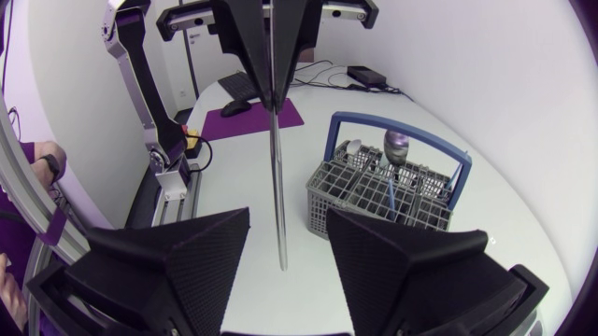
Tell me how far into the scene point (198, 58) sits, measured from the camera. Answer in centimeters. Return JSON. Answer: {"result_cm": 237.8}
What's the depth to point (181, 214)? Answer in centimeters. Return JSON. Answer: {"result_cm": 37.5}
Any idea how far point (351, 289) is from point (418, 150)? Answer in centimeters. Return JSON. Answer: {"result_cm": 60.1}
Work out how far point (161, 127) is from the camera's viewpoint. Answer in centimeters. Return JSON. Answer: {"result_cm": 34.4}
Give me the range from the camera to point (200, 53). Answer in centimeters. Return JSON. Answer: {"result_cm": 234.5}
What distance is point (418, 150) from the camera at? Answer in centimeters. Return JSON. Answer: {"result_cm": 55.6}
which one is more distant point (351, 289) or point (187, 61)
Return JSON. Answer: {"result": "point (187, 61)"}
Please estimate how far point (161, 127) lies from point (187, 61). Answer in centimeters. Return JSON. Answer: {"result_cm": 259.4}
